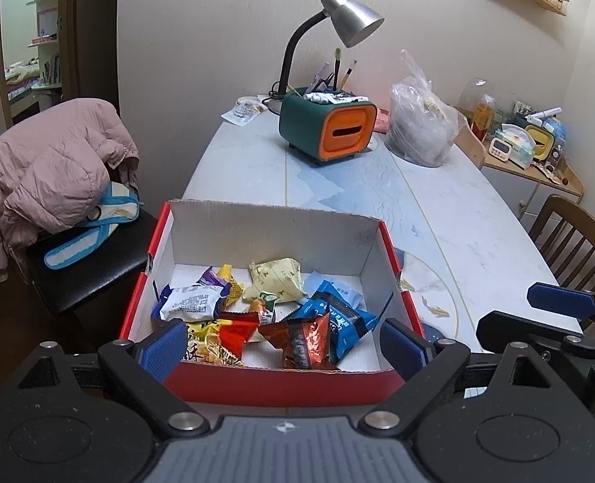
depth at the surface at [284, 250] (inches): 18
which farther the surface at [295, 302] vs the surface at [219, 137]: surface at [219, 137]
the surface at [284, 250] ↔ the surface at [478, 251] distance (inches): 16
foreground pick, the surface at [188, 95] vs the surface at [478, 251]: surface at [478, 251]
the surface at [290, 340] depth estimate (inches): 13
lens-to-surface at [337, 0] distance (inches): 28
